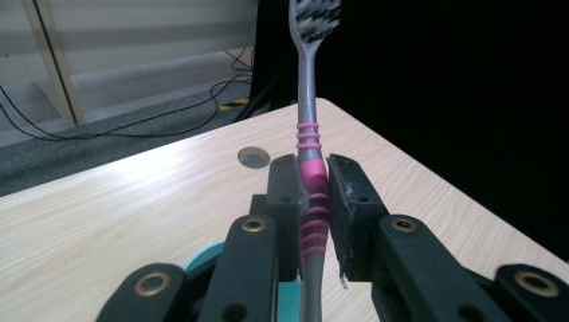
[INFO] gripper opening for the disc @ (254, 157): 0.047 meters
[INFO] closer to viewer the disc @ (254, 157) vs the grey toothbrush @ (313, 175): the grey toothbrush
